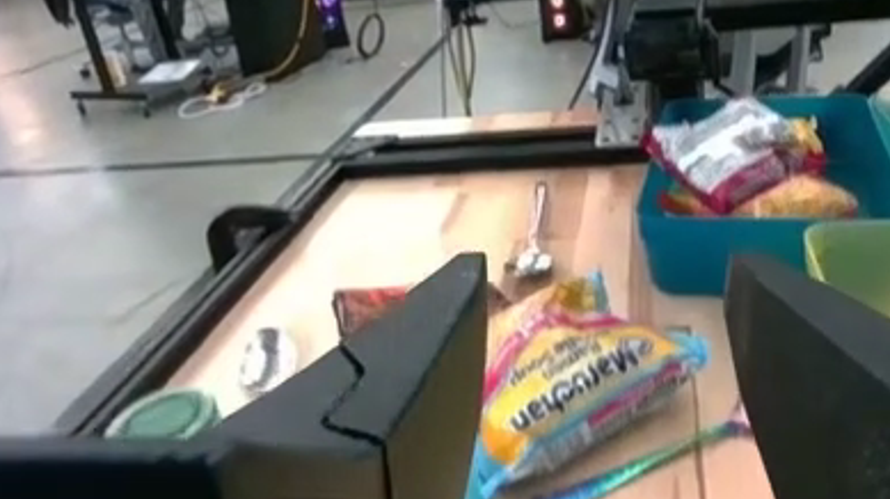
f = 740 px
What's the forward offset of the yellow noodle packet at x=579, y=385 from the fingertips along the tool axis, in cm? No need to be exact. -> 24 cm
